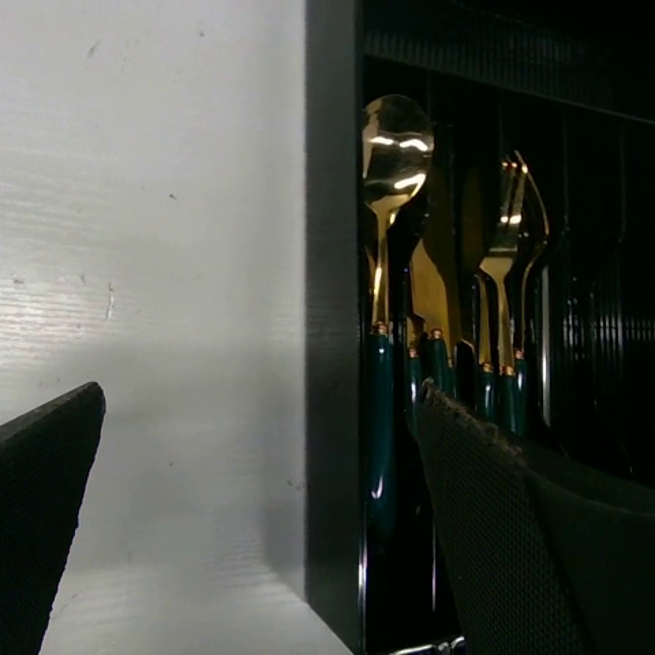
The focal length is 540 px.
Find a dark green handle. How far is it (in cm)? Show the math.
Pixel: (380, 360)
Edges: (378, 334), (382, 546)
Size in pixels = √((382 - 378)² + (546 - 334)²) = 212 px
Real size ≈ 9.5 cm
Depth = focal length × real size / size in pixels = 540 × 9.5 / 212 = 24.2 cm
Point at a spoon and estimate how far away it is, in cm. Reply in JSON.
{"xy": [397, 130], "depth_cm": 21.9}
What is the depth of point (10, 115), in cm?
21.3
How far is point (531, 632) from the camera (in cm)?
7.9
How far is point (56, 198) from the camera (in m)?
0.218
